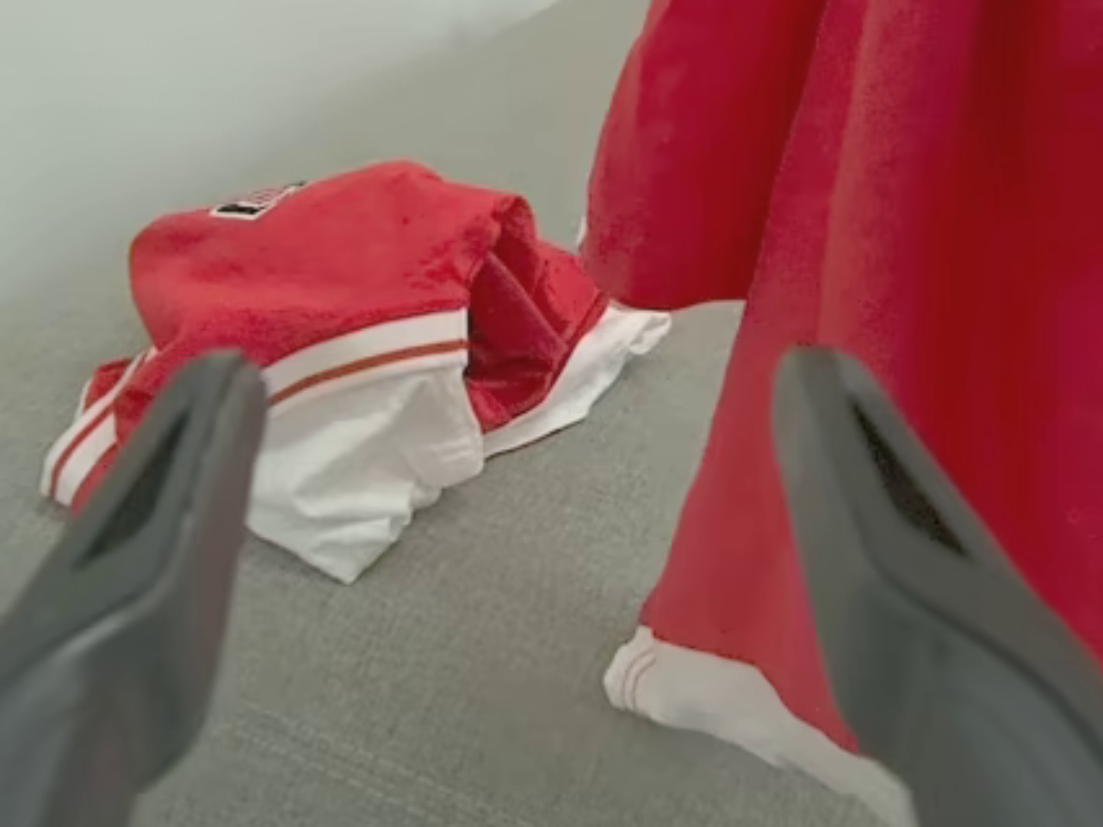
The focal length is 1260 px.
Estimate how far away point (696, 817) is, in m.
0.37
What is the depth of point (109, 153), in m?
0.82
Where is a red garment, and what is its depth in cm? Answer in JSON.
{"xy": [1088, 115], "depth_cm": 20.3}
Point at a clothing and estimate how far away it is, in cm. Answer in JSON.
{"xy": [435, 334], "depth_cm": 41.4}
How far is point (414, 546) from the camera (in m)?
0.44
